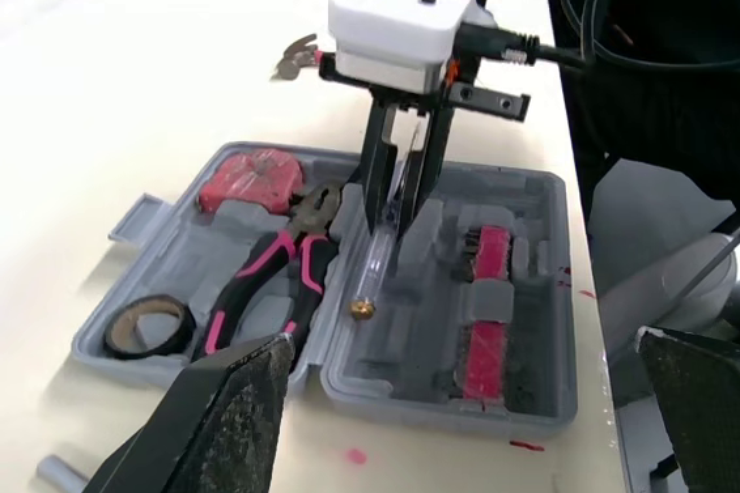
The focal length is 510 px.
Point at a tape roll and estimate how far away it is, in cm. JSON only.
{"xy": [120, 332], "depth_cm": 24.7}
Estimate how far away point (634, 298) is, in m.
0.44
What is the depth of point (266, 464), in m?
0.09
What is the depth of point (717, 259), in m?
0.39
